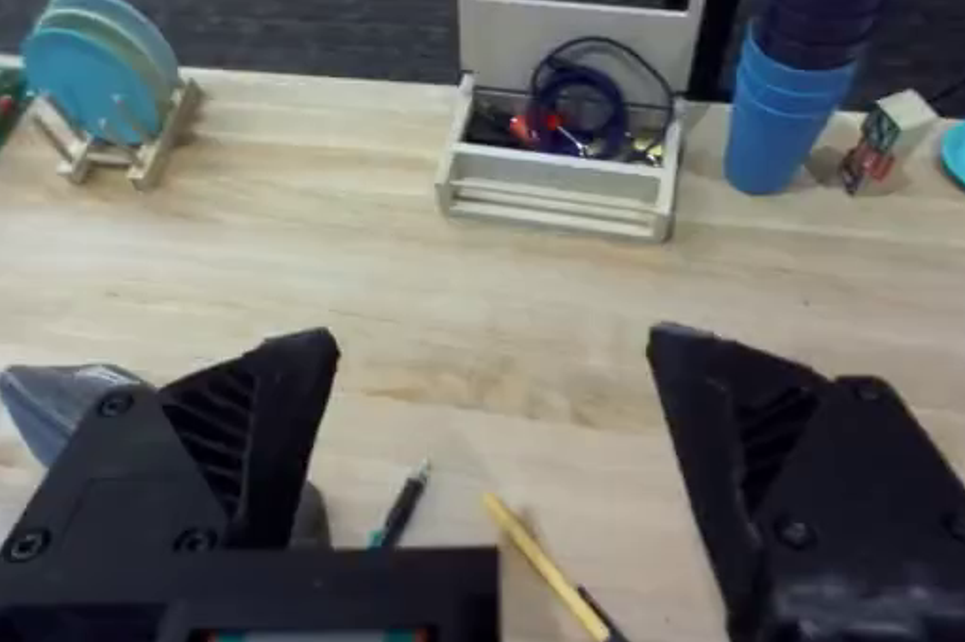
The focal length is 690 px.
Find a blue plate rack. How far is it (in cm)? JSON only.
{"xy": [101, 68], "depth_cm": 56.7}
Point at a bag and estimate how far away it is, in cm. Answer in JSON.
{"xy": [65, 399], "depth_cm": 41.6}
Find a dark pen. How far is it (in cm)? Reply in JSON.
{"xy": [401, 508], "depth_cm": 45.1}
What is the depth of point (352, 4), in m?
2.087
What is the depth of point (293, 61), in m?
1.987
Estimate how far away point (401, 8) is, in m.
2.059
